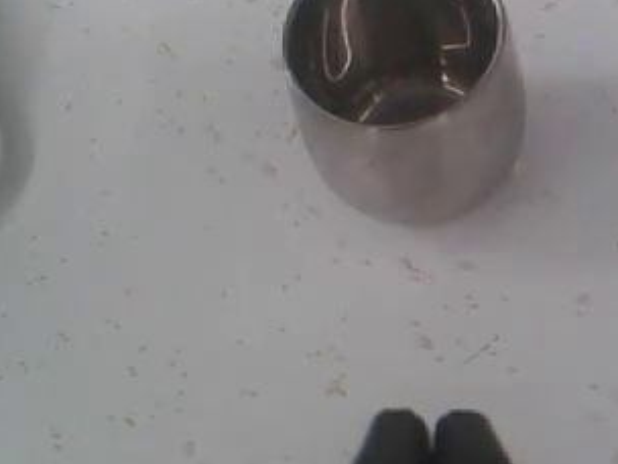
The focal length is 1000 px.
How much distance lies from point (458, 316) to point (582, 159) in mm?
79

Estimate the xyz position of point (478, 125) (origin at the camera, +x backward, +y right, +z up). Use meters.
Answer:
(-0.320, 0.055, 0.035)

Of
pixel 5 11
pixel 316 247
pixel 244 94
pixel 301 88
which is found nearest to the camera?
pixel 301 88

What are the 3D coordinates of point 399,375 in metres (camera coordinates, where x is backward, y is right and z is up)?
(-0.347, 0.031, -0.050)

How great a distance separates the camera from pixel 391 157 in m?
0.32

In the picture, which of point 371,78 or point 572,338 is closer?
point 572,338

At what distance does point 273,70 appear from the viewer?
1.376ft

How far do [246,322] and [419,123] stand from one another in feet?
0.35

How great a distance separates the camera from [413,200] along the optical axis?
1.134ft

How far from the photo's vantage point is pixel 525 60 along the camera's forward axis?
0.40 m

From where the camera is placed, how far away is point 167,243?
1.281 ft

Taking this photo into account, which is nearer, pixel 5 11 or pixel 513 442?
pixel 513 442

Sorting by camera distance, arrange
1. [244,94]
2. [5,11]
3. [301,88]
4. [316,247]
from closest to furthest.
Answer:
[301,88] → [316,247] → [244,94] → [5,11]

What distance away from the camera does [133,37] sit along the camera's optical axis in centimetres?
44.2

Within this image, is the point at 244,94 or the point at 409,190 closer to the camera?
the point at 409,190

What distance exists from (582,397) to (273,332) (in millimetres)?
112

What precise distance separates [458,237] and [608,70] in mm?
93

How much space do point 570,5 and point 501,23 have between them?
0.11m

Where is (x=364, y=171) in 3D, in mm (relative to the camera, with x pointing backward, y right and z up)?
(-332, 19, 20)

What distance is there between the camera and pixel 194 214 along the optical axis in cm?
39.4

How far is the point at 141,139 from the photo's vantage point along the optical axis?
416 mm

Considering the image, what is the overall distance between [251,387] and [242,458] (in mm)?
25

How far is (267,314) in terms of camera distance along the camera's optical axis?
36.8cm
